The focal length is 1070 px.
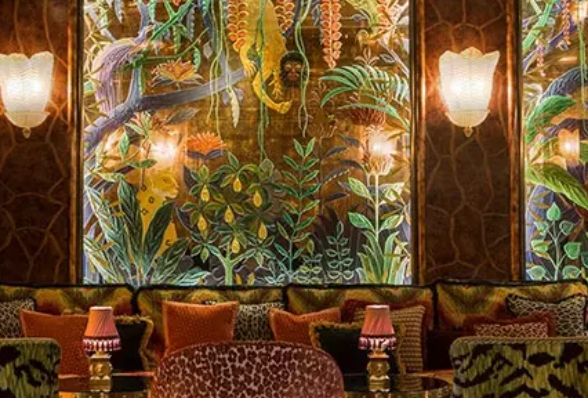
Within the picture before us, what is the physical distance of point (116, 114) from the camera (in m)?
6.61

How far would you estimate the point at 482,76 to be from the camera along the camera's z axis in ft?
21.4

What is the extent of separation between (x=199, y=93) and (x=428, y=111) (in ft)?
4.64

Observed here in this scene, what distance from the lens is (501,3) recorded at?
6.68 metres

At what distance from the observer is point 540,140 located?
6721mm

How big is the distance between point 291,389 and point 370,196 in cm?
305

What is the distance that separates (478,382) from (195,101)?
3320 millimetres

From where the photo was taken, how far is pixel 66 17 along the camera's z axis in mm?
6616

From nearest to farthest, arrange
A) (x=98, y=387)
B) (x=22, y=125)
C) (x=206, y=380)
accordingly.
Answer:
(x=206, y=380) → (x=98, y=387) → (x=22, y=125)

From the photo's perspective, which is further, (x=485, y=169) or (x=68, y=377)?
(x=485, y=169)

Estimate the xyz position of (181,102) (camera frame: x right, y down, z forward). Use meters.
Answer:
(-0.69, -0.59, 6.61)

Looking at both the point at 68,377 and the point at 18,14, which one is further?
the point at 18,14

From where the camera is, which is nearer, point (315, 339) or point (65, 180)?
point (315, 339)

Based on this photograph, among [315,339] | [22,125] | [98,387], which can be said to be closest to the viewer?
[98,387]

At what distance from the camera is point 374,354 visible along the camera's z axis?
4.54 meters

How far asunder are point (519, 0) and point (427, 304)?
79.4 inches

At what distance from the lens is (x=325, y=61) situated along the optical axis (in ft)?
21.8

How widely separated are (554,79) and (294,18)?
1661mm

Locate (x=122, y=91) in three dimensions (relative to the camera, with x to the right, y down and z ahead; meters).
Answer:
(-1.06, -0.66, 6.61)

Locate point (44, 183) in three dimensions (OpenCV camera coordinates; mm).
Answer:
(-1528, -97, 6553)

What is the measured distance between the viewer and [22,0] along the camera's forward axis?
6620 mm

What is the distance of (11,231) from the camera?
654 centimetres

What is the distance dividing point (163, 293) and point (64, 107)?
1.35m
